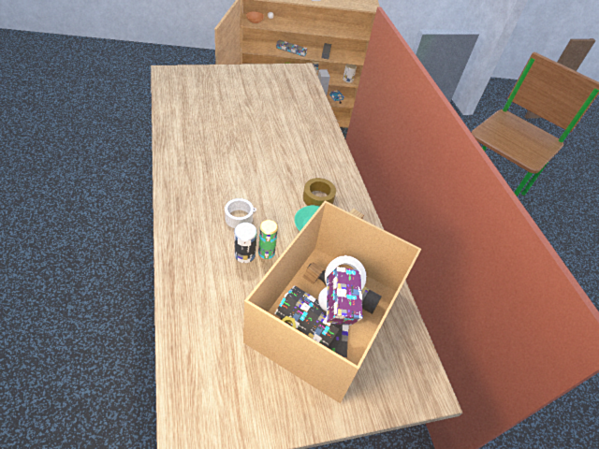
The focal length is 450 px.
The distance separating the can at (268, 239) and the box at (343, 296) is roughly 0.3 m.
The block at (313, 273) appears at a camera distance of 1.3 m.
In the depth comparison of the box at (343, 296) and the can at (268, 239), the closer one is the box.
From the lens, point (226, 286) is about 1.3 m away.
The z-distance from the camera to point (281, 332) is 1.0 m.
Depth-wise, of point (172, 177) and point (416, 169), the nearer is point (172, 177).
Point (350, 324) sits 1.1 m from the camera.
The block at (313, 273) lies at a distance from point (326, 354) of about 0.3 m.
